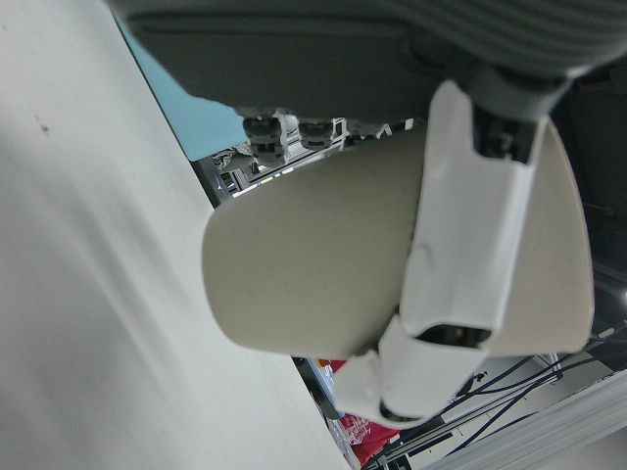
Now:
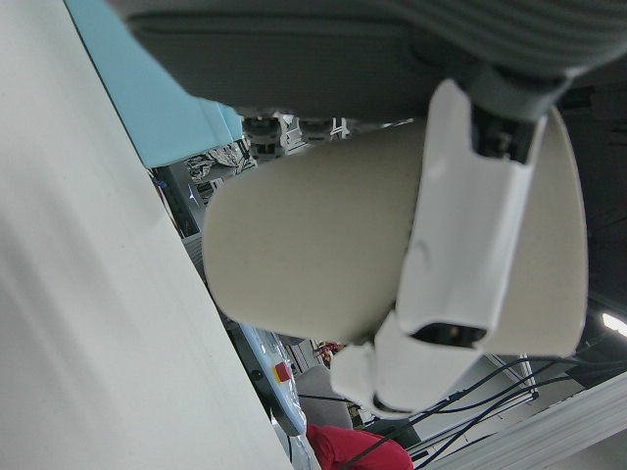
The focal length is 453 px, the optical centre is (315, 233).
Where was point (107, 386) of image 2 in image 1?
[196, 375]
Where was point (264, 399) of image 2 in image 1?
[307, 383]
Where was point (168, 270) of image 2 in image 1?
hidden
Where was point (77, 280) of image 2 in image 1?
[160, 276]
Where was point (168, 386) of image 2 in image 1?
[239, 374]
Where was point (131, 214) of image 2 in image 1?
[187, 210]
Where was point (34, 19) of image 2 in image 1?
[89, 22]
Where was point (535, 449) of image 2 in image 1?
[575, 428]
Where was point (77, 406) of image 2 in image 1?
[179, 395]
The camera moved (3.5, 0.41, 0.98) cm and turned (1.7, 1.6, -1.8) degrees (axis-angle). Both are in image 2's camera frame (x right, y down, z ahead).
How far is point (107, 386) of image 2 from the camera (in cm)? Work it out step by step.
Match in image 1: (196, 375)
Lens distortion: small
Corrected for the turn = (196, 375) rotated by (-1.7, -1.6, 1.8) degrees = (176, 387)
Shift in x = 176 - 107 = 69 px
Pixels from centre = 176 - 315 = -139 px
Depth = (focal length · move right - pixels from centre · move ahead) / shift = (453 · 3.5 - (-139) · 0.98) / 69 = (1585.5 - (-136.22)) / 69 = 1721.72 / 69 = 25.0 cm
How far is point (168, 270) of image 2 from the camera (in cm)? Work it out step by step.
Match in image 1: hidden, so can't triangulate
Depth ≈ 43.8 cm
